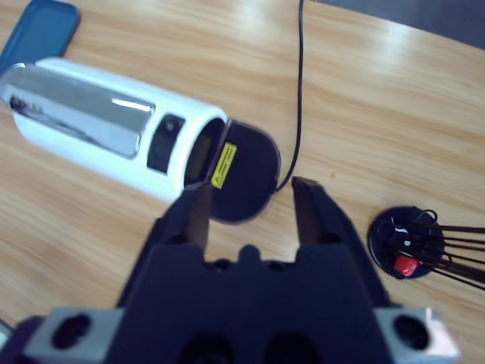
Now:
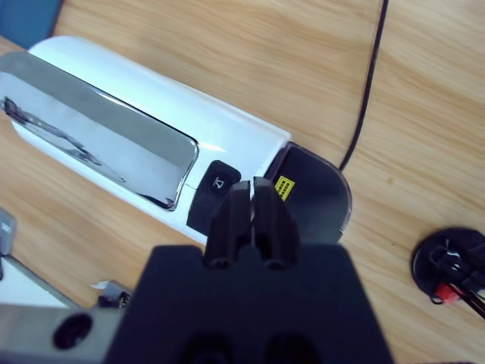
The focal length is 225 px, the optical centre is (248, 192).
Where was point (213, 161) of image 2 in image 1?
[165, 113]
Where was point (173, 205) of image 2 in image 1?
[136, 153]
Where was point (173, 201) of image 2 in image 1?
[135, 149]
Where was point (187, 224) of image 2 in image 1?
[147, 165]
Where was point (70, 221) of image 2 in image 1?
[42, 253]
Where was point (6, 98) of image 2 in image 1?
[12, 96]
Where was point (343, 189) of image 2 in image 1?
[272, 146]
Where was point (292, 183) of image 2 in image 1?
[235, 146]
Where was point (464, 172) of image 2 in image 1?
[389, 160]
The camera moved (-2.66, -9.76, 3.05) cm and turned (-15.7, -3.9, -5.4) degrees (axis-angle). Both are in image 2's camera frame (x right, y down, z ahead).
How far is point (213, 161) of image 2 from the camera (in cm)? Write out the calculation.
In image 1: (165, 113)
Lens distortion: small
Without the rotation = (165, 113) rotated by (15.7, 3.9, 5.4) degrees = (183, 29)
Parallax in y = 29 - 161 = -132 px
Pixels from centre = 29 - 192 = -163 px
Depth = (focal length * move down - pixels from centre * move ahead) / parallax = (225 * (-9.76) - (-163) * 3.05) / (-132) = (-2196 - (-497.15)) / (-132) = -1698.85 / (-132) = 12.9 cm
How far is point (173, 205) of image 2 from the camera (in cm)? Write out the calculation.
In image 1: (136, 153)
Lens distortion: small
Without the rotation = (136, 153) rotated by (15.7, 3.9, 5.4) degrees = (152, 76)
Parallax in y = 76 - 205 = -129 px
Pixels from centre = 76 - 192 = -116 px
Depth = (focal length * move down - pixels from centre * move ahead) / parallax = (225 * (-9.76) - (-116) * 3.05) / (-129) = (-2196 - (-353.8)) / (-129) = -1842.2 / (-129) = 14.3 cm
